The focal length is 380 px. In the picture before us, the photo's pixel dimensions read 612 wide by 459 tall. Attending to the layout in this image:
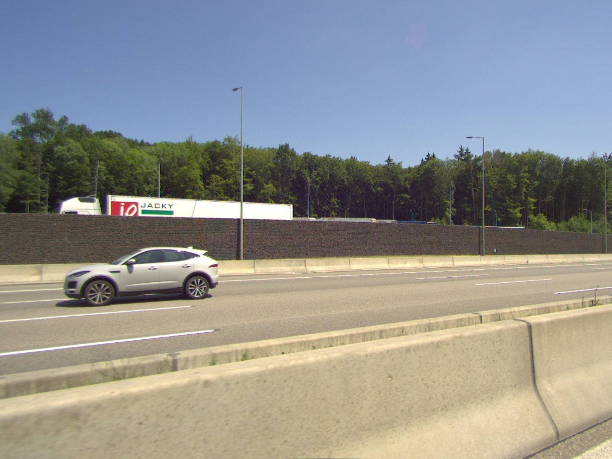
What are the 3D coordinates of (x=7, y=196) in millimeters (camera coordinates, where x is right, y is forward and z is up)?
(-63095, 84014, 6726)

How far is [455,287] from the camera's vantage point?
13995 millimetres

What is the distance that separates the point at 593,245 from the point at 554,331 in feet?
196

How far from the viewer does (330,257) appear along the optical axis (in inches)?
1026

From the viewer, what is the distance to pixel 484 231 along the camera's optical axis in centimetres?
3919

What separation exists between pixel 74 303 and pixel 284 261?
14371mm

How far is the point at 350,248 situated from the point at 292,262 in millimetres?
8040

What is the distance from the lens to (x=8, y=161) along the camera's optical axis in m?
83.6

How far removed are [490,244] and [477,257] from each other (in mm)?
8160

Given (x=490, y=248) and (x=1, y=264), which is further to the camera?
(x=490, y=248)

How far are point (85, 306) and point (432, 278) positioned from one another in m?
14.1

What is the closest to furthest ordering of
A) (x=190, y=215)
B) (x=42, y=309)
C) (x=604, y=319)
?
1. (x=604, y=319)
2. (x=42, y=309)
3. (x=190, y=215)

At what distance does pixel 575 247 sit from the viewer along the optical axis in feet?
156

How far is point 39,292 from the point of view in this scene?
539 inches

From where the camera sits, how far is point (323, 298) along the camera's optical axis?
1148 cm

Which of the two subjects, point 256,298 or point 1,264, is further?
point 1,264

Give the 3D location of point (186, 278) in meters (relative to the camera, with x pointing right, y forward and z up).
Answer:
(-3.74, 12.11, -1.49)

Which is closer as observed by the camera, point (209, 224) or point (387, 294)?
point (387, 294)

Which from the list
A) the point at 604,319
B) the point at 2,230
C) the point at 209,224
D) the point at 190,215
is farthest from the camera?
the point at 190,215

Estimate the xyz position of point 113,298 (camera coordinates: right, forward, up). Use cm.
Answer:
(-599, 1213, -208)

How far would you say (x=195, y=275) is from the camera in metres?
12.3

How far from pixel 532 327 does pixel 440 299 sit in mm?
8494

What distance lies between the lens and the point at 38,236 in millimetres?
21898
